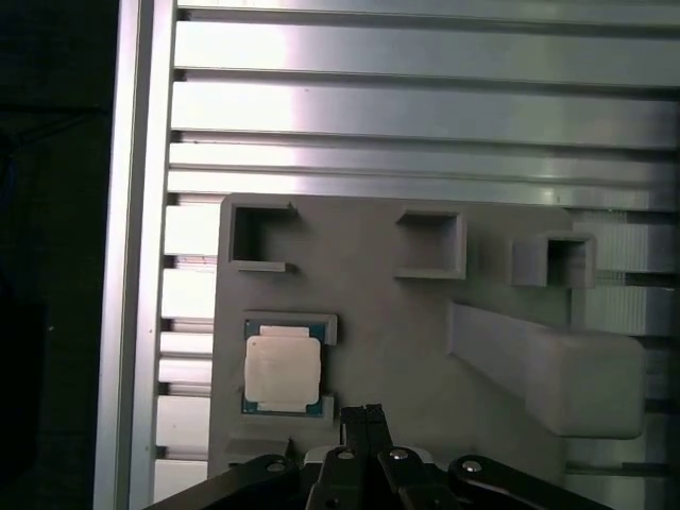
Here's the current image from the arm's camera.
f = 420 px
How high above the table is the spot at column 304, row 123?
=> 0.000 meters
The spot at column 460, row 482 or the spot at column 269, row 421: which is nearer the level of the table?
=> the spot at column 269, row 421
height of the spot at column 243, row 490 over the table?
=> 0.167 meters
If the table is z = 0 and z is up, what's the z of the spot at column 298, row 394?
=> 0.022 meters
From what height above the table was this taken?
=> 0.266 meters
